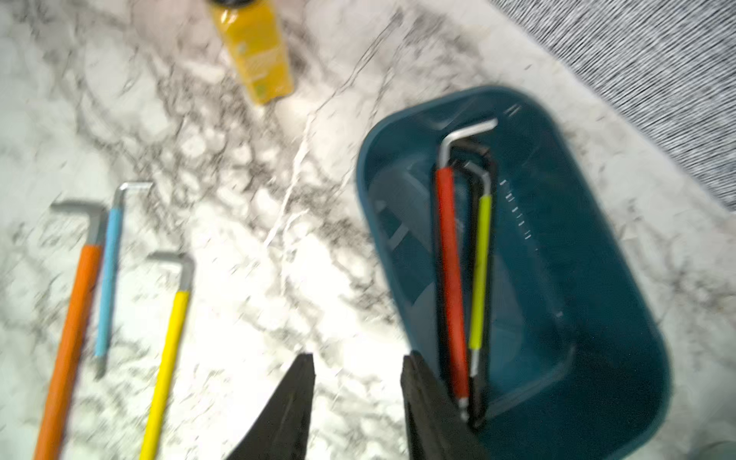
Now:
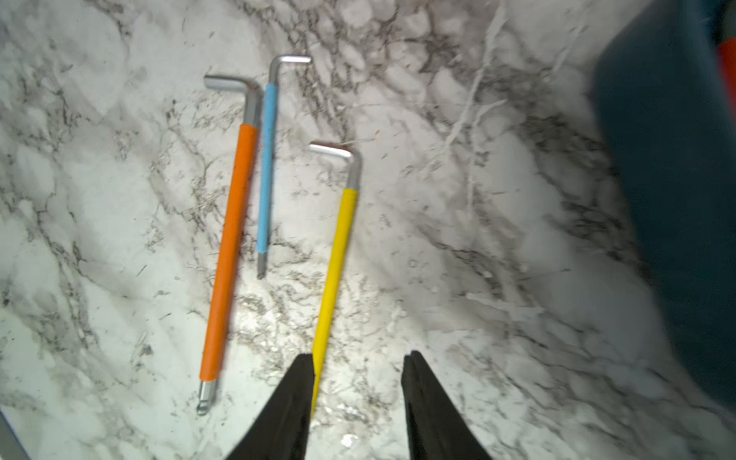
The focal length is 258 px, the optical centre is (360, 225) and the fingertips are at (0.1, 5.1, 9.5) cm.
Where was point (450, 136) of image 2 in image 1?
[267, 240]
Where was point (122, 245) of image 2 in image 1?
out of view
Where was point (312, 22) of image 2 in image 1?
[156, 154]
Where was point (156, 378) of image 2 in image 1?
out of view
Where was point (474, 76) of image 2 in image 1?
[285, 193]
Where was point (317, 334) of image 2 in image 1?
[149, 422]
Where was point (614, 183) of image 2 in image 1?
[383, 266]
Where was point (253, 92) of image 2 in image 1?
[98, 215]
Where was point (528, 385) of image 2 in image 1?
[330, 434]
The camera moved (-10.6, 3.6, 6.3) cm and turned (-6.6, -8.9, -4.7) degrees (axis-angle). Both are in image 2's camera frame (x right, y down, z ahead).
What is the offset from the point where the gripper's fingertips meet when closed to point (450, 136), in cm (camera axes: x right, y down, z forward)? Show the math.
Match in image 1: (267, 240)
Lens distortion: small
Corrected for the turn = (267, 240) rotated by (6.6, 8.9, 4.7) degrees = (310, 204)
Parallax in x = 310 − 450 = -140 px
Pixels from centre = 310 − 360 = -50 px
Depth = (focal length × move right − pixels from centre × move ahead) / parallax = (258 × (-10.6) − (-50) × 6.3) / (-140) = (-2734.8 − (-315)) / (-140) = -2419.8 / (-140) = 17.3 cm
Right of the camera ≈ 6.1 cm
Down from the camera ≈ -5.6 cm
Offset = (right, down, depth) − fingertips = (6.1, -5.6, 17.3) − (0.1, 5.1, 9.5) = (6.0, -10.7, 7.8) cm
Would the fingertips close on that exact spot? no
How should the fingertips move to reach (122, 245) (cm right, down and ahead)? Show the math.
Match in image 1: out of view, so can't triangulate
Depth by eye ≈ 18.3 cm
Right of the camera = (x − centre x) × depth / focal length = (122 − 360) × 18.3 / 258 = -16.9 cm
Down from the camera = (y − centre y) × depth / focal length = (245 − 225) × 18.3 / 258 = 1.4 cm
Offset = (right, down, depth) − fingertips = (-16.9, 1.4, 18.3) − (0.1, 5.1, 9.5) = (-17.0, -3.7, 8.8) cm
Would the fingertips close on that exact spot? no
